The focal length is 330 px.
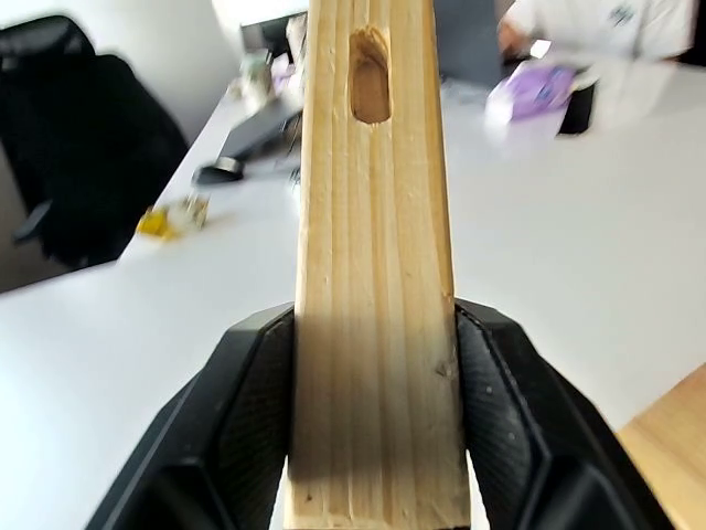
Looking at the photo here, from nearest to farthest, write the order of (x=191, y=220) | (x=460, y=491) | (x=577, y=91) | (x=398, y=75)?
(x=460, y=491)
(x=398, y=75)
(x=191, y=220)
(x=577, y=91)

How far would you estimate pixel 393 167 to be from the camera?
9.4 cm

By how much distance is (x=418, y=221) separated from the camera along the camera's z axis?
3.53 inches

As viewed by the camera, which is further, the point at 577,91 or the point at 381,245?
the point at 577,91

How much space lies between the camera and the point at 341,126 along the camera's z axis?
9.8 cm

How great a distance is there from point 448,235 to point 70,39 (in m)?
1.45

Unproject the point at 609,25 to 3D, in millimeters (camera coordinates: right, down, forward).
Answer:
(623, -659, 832)

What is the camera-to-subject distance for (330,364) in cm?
8.1

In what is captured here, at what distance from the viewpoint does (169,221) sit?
1.622 ft

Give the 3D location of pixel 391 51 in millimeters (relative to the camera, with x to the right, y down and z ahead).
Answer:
(8, -72, 102)

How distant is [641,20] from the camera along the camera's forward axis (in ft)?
2.55

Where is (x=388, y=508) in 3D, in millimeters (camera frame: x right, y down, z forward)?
(6, 49, 74)

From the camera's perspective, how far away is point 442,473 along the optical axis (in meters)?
0.07

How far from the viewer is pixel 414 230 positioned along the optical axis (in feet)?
0.29

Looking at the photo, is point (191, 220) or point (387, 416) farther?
point (191, 220)

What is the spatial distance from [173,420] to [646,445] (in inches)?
9.08

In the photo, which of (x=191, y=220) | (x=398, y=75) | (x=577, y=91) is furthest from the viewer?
(x=577, y=91)

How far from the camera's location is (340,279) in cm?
8.6

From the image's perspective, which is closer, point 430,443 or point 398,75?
point 430,443

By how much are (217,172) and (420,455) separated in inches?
26.43

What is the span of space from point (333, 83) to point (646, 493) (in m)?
0.12

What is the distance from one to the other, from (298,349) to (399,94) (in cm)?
7.8

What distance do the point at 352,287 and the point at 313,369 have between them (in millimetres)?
22
